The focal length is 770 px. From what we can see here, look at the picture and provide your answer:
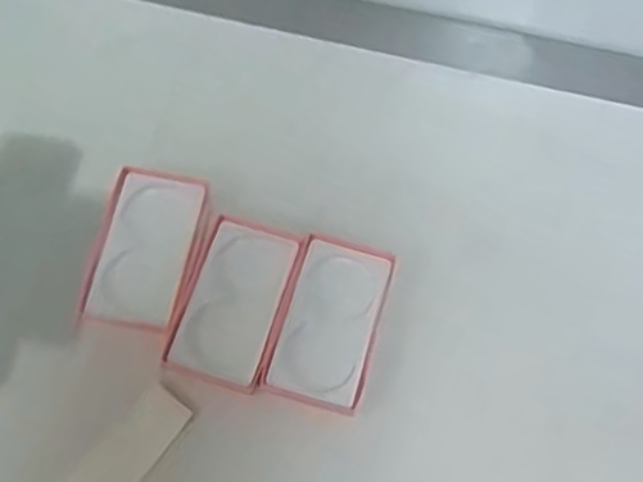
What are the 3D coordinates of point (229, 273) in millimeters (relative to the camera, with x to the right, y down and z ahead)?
(-80, 28, 669)

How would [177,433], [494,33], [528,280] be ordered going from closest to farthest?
1. [177,433]
2. [528,280]
3. [494,33]

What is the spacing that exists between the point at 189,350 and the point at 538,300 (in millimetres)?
310

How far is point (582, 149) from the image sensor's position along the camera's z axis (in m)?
0.717

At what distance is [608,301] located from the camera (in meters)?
0.686

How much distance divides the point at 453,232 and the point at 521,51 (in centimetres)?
25.0

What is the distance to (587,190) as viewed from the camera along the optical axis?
0.706 metres

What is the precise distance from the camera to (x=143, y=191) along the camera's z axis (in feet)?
2.282

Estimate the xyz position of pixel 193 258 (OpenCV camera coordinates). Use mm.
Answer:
(-112, 15, 673)

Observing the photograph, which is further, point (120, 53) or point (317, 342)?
point (120, 53)

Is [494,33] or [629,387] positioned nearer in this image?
[629,387]

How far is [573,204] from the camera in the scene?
27.68 inches

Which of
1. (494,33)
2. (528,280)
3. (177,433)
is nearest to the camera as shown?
(177,433)

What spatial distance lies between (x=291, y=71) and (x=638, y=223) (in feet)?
1.135

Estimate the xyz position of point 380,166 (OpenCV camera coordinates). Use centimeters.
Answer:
(5.4, -6.9, 70.6)

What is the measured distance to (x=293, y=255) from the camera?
67.4 cm

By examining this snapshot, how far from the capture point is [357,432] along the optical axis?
2.065 feet

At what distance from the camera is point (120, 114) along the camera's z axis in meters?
0.733

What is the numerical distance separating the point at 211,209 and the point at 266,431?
205 mm

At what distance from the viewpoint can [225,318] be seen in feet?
2.145

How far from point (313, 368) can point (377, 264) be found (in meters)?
0.107

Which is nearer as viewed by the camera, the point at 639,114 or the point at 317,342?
the point at 317,342

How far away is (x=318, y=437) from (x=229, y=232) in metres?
0.194
